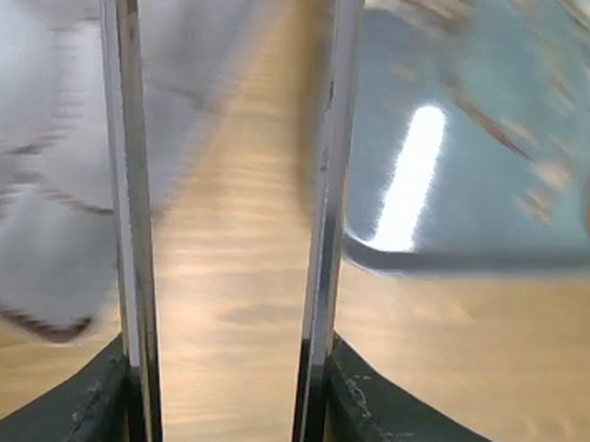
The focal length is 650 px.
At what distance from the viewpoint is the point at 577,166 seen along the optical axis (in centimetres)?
35.7

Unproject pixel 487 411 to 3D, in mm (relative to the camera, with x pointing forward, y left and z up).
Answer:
(382, -111, -111)

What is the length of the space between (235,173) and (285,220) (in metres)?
0.035

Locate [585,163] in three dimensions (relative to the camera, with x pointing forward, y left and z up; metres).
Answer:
(0.358, -0.152, 0.030)

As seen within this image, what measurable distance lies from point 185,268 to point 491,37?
0.189m

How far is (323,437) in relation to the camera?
122 mm

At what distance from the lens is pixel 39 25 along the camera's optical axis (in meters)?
0.264

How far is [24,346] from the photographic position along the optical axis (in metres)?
0.314

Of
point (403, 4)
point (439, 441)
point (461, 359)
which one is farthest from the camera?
point (461, 359)

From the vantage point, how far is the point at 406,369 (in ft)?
1.198

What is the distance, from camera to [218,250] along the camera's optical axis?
0.328 m

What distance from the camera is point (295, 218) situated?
1.095ft

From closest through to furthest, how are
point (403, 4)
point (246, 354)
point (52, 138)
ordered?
point (52, 138) → point (403, 4) → point (246, 354)

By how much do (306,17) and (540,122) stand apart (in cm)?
13.2

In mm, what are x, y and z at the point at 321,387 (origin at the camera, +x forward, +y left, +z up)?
(120, -5, -31)

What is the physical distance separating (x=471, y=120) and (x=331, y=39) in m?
0.082

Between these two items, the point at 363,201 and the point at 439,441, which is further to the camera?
the point at 363,201

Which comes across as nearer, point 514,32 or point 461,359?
point 514,32

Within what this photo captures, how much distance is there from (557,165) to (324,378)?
10.91 inches

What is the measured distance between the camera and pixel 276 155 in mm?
325

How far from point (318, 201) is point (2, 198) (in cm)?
15.1

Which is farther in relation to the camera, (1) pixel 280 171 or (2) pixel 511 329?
(2) pixel 511 329

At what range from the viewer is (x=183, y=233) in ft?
1.057
